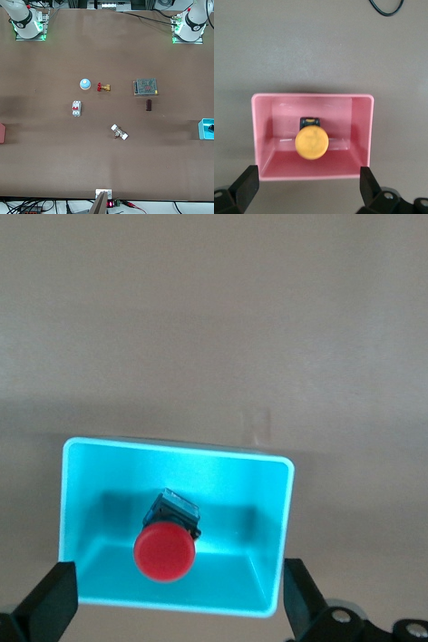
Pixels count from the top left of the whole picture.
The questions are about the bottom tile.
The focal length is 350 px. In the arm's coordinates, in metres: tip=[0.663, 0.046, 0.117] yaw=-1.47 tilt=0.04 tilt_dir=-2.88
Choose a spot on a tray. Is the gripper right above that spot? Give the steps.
Tray: pixel (274, 513)
Going straight down, the gripper lands at: (187, 522)
Error right in the image ~ 0.059 m
Error up in the image ~ -0.003 m
Image right, in the arm's axes = (cos(yaw), sin(yaw)) = (cos(-1.47), sin(-1.47)) = (0.101, -0.995)
Image up, in the arm's axes = (-sin(yaw), cos(yaw)) = (0.995, 0.101)
Move = error right * image right + error up * image up = 0.059 * (0.101, -0.995) + (-0.003) * (0.995, 0.101) = (0.003, -0.059) m
New position = tip + move = (0.663, 0.046) + (0.003, -0.059) = (0.666, -0.013) m
Distance to move = sqrt(0.003**2 + (-0.059)**2) = 0.059 m
Lined up (within 0.02 m)? 0.059 >= 0.02, so no
